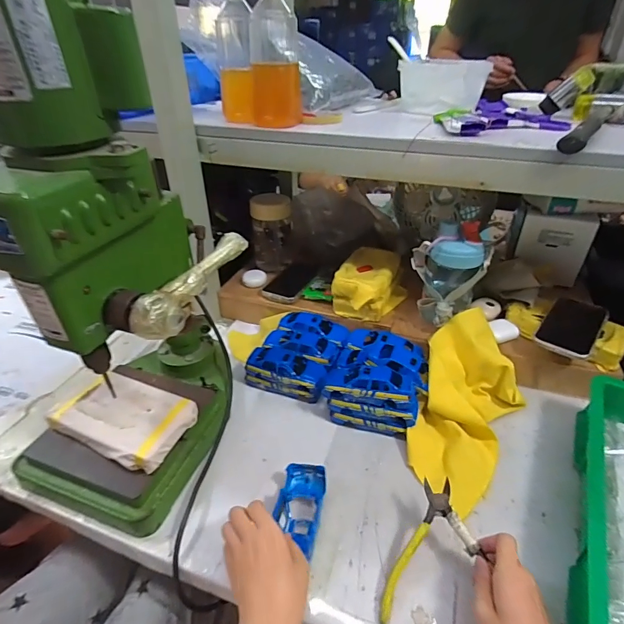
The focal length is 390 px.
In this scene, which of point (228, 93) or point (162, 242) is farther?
point (228, 93)

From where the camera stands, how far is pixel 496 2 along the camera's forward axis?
118.7cm

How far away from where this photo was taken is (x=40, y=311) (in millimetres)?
394

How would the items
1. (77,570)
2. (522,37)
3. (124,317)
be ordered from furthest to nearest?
(522,37), (77,570), (124,317)

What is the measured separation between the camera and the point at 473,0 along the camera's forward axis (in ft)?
4.017

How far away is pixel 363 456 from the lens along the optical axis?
0.548 meters

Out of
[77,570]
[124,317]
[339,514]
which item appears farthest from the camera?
[77,570]

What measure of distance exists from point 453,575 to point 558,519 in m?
0.157

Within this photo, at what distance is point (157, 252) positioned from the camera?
50.2 centimetres

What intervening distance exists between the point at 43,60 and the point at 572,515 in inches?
28.09

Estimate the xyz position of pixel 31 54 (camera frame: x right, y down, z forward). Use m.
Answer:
(-0.215, -0.198, 0.300)

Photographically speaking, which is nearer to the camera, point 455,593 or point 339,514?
point 455,593

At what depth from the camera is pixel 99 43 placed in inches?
12.85

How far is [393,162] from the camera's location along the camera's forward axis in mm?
548

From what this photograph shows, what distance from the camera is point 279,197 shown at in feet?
2.589

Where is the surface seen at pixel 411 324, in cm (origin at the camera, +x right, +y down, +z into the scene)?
(17.8, 2.3, 69.6)

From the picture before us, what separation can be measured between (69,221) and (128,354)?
442 millimetres

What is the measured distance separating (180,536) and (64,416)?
0.215m

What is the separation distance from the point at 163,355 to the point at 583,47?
1.592 m

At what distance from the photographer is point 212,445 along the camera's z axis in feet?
1.790

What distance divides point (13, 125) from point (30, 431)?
18.09 inches

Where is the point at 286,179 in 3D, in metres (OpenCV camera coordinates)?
(-0.069, -0.361, 1.063)

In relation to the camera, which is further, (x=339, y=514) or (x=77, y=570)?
(x=77, y=570)
